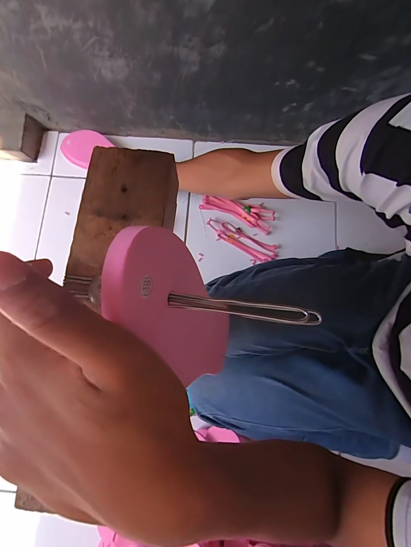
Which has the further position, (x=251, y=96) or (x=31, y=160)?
(x=31, y=160)

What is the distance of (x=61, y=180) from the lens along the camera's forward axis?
2.647 feet

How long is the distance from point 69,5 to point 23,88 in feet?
0.883

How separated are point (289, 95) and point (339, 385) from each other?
1.958 feet

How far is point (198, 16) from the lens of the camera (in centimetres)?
50.6

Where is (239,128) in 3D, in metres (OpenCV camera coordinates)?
(0.087, -0.375, 0.749)

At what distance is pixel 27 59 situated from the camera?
0.614m

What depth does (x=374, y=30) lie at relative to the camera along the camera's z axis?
1.620 feet

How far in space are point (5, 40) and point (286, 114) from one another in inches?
23.92

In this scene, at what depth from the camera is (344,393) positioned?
0.445 metres

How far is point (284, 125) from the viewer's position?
72.5cm

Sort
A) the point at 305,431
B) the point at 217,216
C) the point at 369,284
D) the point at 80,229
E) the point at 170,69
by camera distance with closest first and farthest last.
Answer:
1. the point at 80,229
2. the point at 369,284
3. the point at 305,431
4. the point at 170,69
5. the point at 217,216

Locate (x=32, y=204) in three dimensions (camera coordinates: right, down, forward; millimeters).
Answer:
(-486, -193, 815)

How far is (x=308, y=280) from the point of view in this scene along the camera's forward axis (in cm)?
42.7

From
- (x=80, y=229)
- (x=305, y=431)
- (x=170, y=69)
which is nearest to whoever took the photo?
(x=80, y=229)

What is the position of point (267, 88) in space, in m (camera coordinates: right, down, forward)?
(0.134, -0.398, 0.626)

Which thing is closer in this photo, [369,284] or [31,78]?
[369,284]

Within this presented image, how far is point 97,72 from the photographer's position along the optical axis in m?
0.632

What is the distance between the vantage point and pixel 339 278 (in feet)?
1.413

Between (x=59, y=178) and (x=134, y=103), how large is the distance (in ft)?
0.957

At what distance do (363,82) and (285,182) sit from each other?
43.0 centimetres

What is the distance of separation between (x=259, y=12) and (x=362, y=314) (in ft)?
1.694

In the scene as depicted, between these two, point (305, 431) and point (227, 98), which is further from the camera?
point (227, 98)
